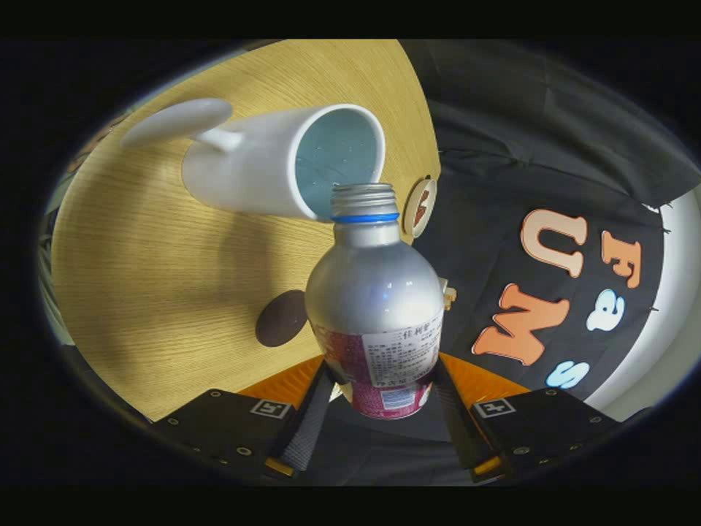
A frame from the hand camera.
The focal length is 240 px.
Q1. From this vantage point, how far off is the spot at (419, 374)?
A1. about 11.1 centimetres

Q2. Point to the bottle.
A2. (377, 307)

